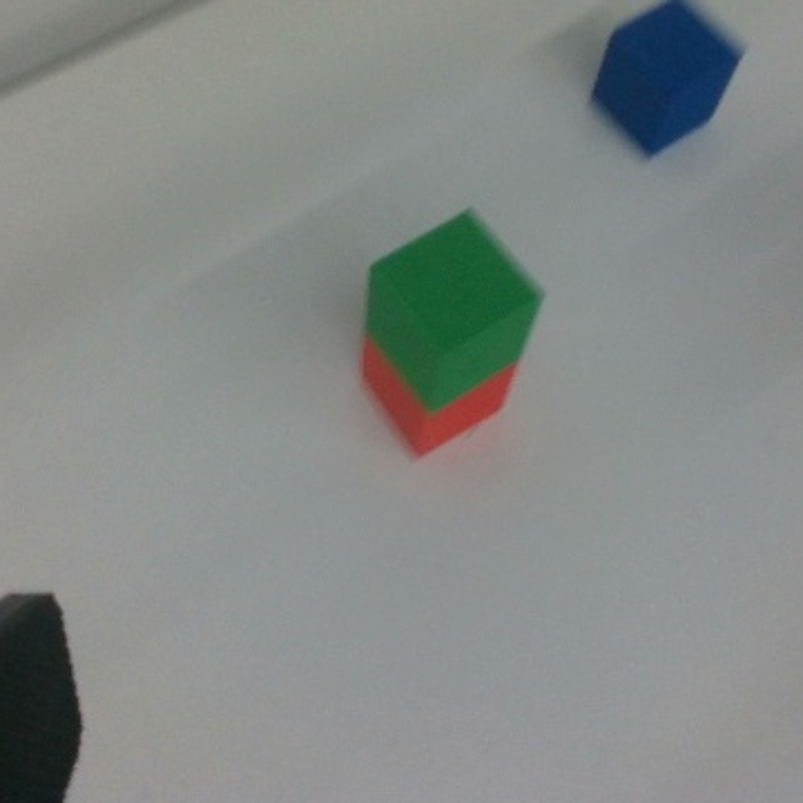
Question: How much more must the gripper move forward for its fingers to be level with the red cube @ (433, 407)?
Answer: ~29.0 centimeters

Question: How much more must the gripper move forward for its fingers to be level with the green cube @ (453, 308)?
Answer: ~27.6 centimeters

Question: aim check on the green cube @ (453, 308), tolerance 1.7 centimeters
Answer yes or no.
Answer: No

